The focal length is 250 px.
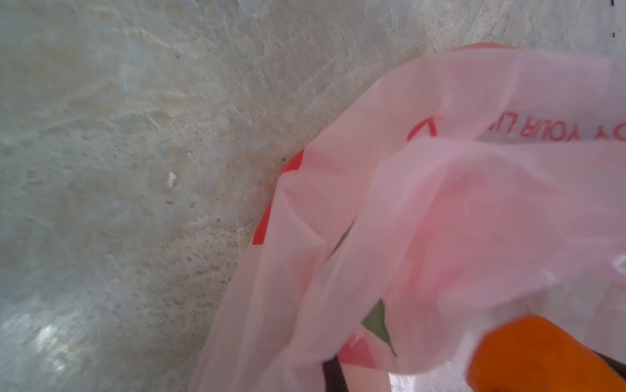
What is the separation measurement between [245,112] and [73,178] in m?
0.06

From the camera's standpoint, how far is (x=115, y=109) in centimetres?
8.9

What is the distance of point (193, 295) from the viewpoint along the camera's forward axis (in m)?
0.10

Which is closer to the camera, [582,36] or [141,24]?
[141,24]

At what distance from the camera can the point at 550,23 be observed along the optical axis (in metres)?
0.23

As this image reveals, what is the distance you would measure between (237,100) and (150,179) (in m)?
0.04

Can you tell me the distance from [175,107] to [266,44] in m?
0.05

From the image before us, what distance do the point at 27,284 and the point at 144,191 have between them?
41 mm

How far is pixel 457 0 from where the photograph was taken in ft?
0.55

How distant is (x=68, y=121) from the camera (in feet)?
0.28

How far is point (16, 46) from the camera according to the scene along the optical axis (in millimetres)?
79

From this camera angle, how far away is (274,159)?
0.377ft

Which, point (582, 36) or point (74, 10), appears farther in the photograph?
point (582, 36)

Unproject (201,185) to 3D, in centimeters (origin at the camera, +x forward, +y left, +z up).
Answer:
(10.2, 4.4, 0.4)

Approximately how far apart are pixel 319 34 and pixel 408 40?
0.06m

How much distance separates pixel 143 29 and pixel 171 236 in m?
0.07

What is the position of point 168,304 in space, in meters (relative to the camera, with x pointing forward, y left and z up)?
(0.097, 0.055, -0.039)

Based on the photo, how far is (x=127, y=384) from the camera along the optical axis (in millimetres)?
91

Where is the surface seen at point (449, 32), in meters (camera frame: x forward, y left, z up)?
(0.166, -0.088, 0.098)

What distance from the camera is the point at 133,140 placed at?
0.09 metres

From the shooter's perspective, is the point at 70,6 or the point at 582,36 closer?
the point at 70,6
